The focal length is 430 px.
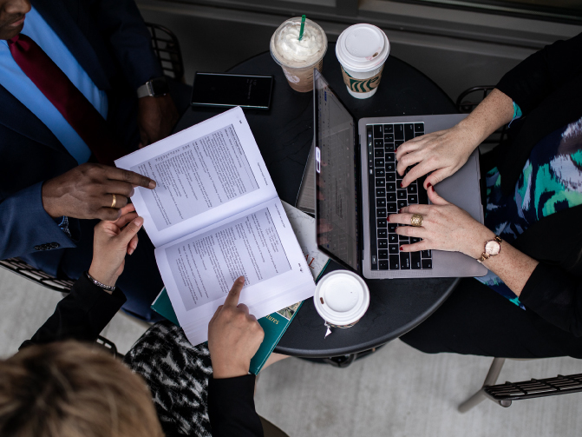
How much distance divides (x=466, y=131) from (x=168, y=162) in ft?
2.41

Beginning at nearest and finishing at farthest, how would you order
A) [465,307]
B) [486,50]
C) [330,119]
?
[330,119], [465,307], [486,50]

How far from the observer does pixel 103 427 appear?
0.66m

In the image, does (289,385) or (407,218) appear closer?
(407,218)

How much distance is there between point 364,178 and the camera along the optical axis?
1.11 m

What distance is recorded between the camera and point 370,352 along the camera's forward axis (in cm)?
163

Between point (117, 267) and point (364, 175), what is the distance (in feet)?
2.19

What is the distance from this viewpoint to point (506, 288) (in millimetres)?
1132

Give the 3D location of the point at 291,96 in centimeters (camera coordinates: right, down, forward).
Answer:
(0, -34, 119)

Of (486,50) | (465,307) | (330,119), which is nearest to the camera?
(330,119)

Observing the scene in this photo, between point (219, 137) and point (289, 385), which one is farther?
point (289, 385)

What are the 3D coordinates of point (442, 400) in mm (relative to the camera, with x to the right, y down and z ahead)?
(579, 696, 1677)

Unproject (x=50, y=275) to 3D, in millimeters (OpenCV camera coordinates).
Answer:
(-710, 169, 1262)

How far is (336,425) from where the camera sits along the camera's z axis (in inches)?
66.4

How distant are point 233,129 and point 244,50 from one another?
0.84 m

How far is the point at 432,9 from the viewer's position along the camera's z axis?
148cm

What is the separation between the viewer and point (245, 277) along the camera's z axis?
3.34 feet

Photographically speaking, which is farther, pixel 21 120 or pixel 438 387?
pixel 438 387

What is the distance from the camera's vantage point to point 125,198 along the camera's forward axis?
40.7 inches

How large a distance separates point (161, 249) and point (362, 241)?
0.49 metres

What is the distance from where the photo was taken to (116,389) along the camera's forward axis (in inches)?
27.7

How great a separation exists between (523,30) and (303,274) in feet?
3.73

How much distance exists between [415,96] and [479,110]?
0.54 feet
